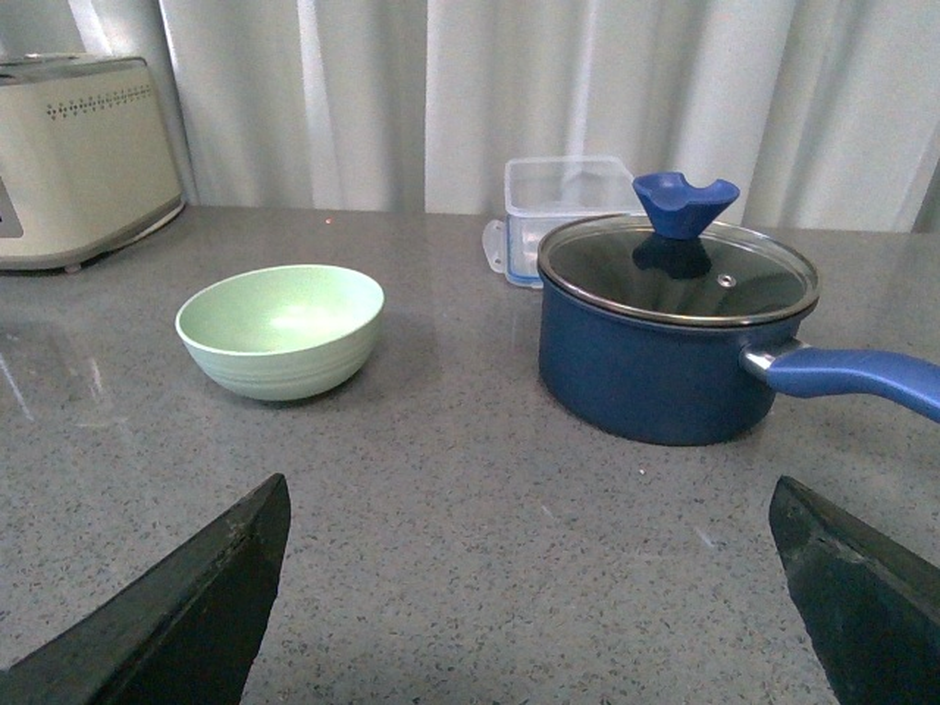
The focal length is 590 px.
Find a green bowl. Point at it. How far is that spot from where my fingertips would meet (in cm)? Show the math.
Where the fingertips would meet: pixel (516, 491), depth ~ 10.0 cm
Green bowl: pixel (281, 331), depth ~ 43.2 cm
Ahead = object depth - fingertip depth = 43.2 - 10.0 = 33.2 cm
Right of the fingertips ~ -14.8 cm
Down from the fingertips ~ -4.4 cm
Total distance = sqrt(ahead**2 + right**2 + down**2) = sqrt(33.2**2 + (-14.8)**2 + (-4.4)**2) = 36.6 cm
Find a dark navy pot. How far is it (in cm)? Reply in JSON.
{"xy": [676, 331], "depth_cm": 29.3}
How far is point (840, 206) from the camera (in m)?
0.676
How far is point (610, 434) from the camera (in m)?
0.351
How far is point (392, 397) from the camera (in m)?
0.386
